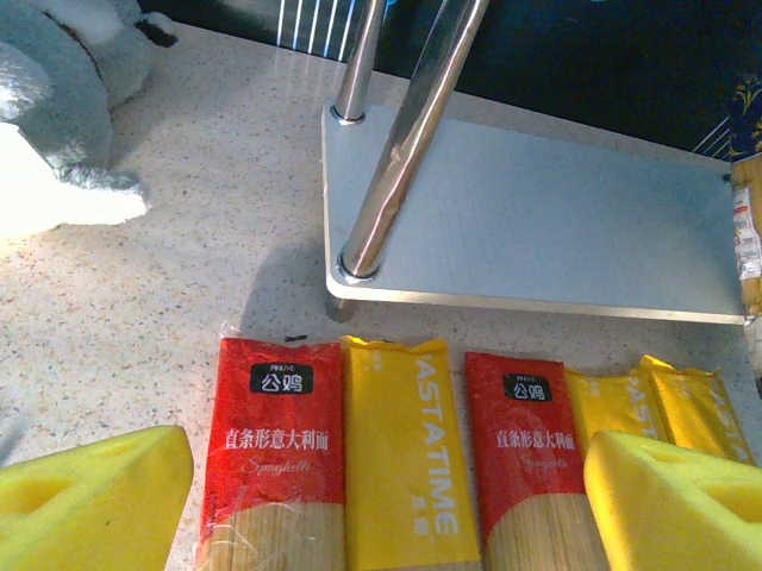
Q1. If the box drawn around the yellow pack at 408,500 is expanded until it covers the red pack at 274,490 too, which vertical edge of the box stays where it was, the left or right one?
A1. Right.

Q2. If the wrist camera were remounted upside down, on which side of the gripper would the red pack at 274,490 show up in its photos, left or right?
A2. Right.

